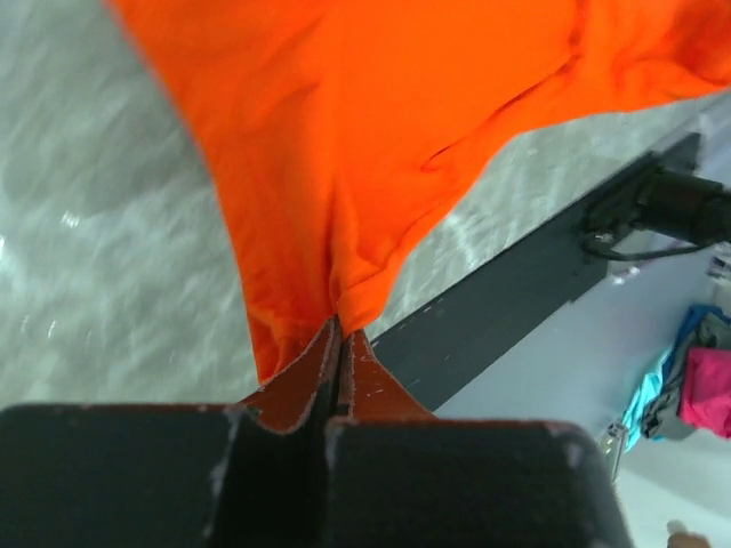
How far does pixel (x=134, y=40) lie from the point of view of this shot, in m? Looks like 0.181 metres.
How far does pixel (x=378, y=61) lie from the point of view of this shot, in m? Looks like 0.247 metres.
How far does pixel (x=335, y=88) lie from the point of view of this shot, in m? Looks like 0.234 metres.
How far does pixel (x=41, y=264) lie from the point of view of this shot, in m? Looks like 0.196 metres.
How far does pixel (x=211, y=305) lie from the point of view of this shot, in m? Looks like 0.251 metres.
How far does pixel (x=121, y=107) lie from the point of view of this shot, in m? Looks like 0.189 metres.
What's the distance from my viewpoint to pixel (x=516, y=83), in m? Looks like 0.308 metres.
